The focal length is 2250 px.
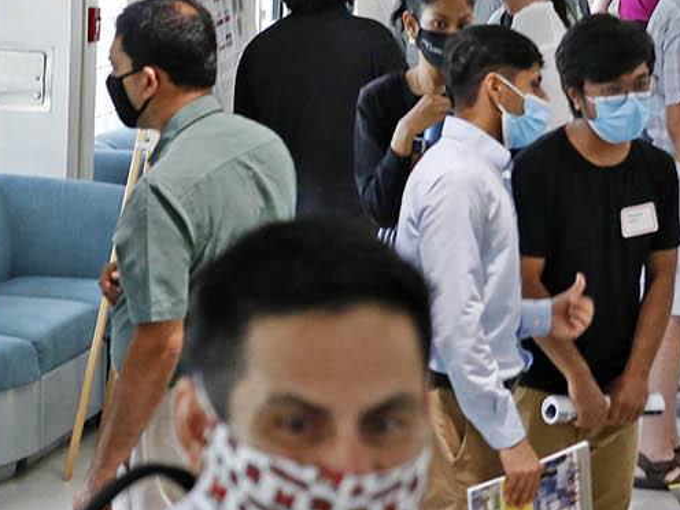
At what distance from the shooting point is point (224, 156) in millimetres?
4777

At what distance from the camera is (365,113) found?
21.7 ft

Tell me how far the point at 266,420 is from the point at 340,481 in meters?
0.08

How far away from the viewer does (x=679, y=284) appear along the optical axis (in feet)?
26.1

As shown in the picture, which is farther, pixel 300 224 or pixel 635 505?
pixel 635 505

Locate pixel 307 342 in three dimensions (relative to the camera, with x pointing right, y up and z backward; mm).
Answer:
(-25, -66, -1724)

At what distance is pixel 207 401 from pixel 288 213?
3.22 m

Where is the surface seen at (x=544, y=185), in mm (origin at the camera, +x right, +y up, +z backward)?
(453, 154, -5031)

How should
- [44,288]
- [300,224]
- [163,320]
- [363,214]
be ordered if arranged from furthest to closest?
1. [44,288]
2. [363,214]
3. [163,320]
4. [300,224]

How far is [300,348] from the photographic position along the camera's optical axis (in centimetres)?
173

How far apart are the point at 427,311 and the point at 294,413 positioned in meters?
0.15

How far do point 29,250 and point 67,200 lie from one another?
0.86 feet

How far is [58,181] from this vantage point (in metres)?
8.84

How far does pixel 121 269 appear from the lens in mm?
4759

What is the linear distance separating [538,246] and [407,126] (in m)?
1.31

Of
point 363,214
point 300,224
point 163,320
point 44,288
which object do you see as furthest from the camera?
point 44,288

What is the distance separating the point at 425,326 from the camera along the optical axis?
1.79 m

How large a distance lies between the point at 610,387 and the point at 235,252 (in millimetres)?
3418

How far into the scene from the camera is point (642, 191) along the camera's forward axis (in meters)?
5.09

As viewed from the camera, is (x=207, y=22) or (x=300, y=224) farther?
(x=207, y=22)

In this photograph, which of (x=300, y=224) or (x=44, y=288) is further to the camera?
(x=44, y=288)

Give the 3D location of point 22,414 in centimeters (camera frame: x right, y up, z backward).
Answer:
(-107, -54, -758)

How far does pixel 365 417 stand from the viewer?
1740mm
